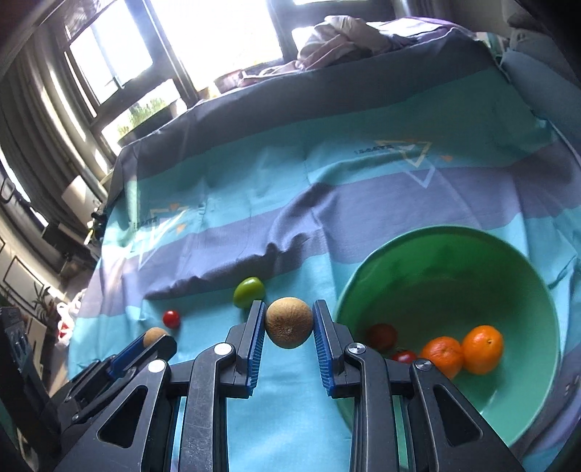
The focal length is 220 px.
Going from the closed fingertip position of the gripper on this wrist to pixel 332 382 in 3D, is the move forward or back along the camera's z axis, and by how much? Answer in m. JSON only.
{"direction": "back", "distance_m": 0.062}

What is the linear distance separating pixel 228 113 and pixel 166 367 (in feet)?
1.915

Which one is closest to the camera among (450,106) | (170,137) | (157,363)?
(157,363)

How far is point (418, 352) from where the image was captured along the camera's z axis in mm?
175

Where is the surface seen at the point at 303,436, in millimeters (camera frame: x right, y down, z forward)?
(13, 171, 152)

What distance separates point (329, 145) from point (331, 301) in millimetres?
385

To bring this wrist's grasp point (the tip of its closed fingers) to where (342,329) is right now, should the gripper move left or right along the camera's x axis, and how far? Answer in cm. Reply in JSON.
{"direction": "right", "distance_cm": 2.2}

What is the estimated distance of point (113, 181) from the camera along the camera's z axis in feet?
1.758

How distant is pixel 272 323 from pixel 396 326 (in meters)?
0.154

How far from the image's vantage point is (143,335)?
153mm

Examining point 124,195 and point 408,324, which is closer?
point 408,324

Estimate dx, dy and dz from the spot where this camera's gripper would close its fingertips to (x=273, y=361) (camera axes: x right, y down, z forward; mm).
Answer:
(-19, 85, 94)

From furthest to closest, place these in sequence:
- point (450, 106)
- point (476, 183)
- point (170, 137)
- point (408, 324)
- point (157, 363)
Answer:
1. point (170, 137)
2. point (450, 106)
3. point (476, 183)
4. point (408, 324)
5. point (157, 363)

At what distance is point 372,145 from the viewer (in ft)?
1.420

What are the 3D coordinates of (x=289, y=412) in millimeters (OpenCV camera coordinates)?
(0, 160, 178)

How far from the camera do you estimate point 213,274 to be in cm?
29.7

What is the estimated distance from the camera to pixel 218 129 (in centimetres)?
49.4

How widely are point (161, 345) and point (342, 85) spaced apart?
0.593 metres

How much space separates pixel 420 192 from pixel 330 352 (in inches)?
13.02

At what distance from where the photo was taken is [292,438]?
15.4cm

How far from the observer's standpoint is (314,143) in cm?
47.7

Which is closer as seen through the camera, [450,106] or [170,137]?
[450,106]

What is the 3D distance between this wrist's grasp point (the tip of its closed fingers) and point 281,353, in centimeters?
12.5

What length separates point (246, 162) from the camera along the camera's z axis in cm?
49.0

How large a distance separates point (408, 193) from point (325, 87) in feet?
1.128

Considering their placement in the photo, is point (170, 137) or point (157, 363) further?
point (170, 137)

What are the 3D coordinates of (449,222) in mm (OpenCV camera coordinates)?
(227, -39, 258)
